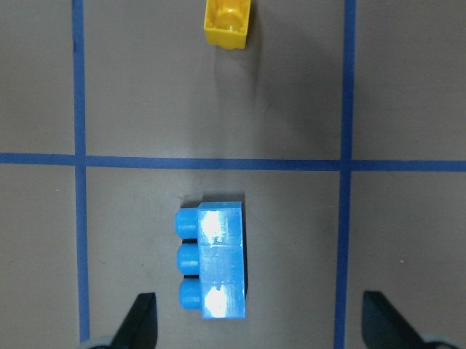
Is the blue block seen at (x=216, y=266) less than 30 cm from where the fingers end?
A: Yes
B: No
A
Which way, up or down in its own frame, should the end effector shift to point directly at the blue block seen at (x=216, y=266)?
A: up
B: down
B
